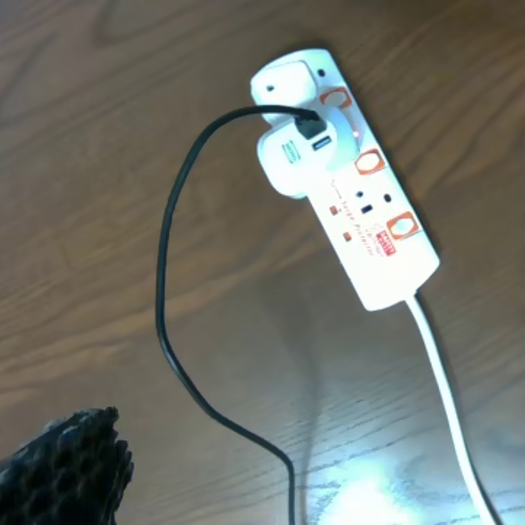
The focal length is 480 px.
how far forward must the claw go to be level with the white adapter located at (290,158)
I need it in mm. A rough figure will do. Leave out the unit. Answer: 253
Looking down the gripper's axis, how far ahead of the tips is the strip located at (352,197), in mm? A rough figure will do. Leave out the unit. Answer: 266
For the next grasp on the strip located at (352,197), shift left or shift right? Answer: right
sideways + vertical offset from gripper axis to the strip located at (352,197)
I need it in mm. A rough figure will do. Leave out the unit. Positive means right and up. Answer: (13, -32)
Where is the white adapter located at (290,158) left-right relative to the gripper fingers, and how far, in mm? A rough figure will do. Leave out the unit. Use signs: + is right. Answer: -30
